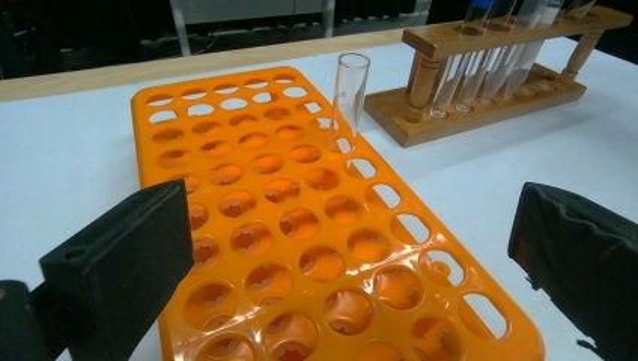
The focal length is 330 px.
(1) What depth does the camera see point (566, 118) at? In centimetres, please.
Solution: About 33 centimetres from the camera.
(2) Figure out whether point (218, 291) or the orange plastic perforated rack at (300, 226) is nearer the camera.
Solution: Point (218, 291), it seems.
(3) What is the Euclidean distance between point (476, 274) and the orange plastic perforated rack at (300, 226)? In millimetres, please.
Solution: Roughly 78 millimetres.
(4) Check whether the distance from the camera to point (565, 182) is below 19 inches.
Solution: yes
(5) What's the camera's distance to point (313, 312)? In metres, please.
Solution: 0.12 metres or so.
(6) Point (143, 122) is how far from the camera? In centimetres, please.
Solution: The depth is 20 centimetres.
